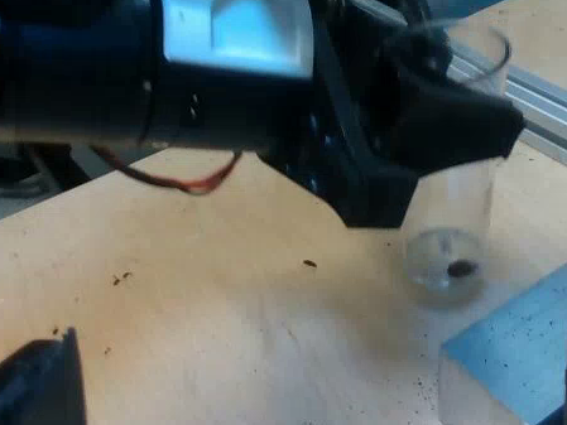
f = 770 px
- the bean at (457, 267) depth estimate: 35 cm
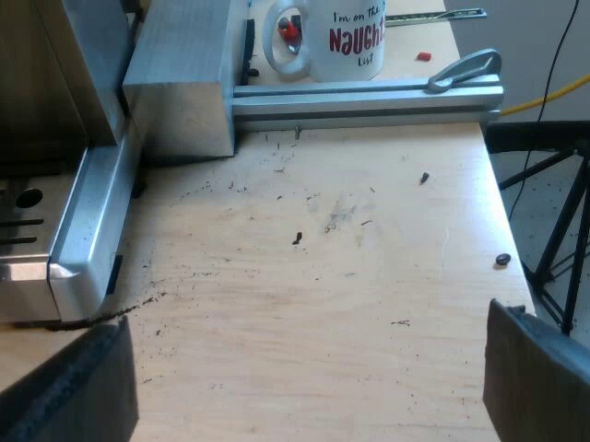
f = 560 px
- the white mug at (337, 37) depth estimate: 51 cm
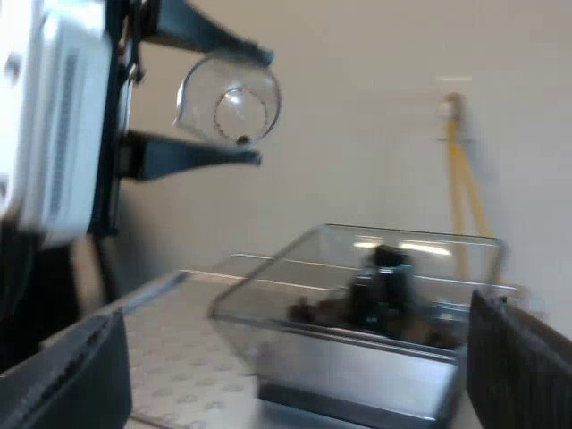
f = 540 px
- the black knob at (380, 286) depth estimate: 32 cm
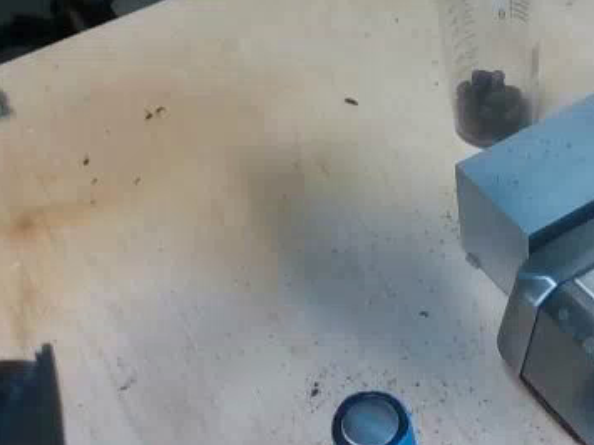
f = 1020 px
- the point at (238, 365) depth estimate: 43 cm
